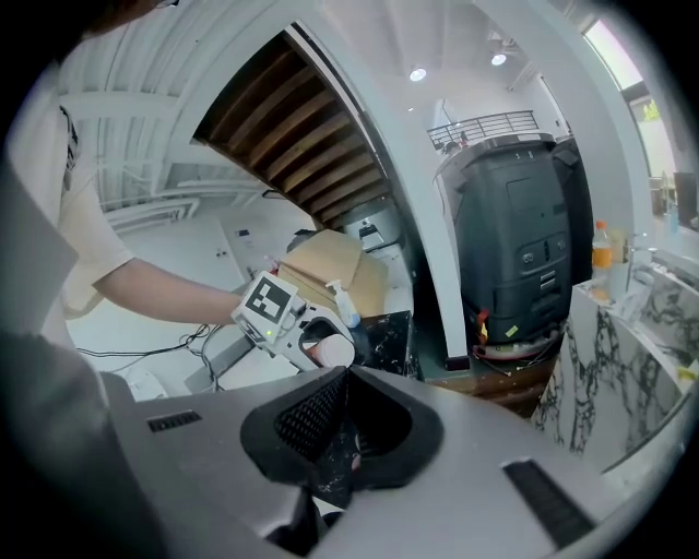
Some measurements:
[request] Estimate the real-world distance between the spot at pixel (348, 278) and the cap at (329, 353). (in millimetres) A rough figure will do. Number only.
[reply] 368
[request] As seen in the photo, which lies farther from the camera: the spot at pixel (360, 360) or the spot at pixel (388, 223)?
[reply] spot at pixel (388, 223)
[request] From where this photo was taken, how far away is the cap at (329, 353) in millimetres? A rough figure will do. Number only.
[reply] 258
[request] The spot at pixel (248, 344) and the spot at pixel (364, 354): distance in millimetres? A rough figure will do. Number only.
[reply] 694
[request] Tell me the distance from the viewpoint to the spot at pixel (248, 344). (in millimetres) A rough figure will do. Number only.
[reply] 765
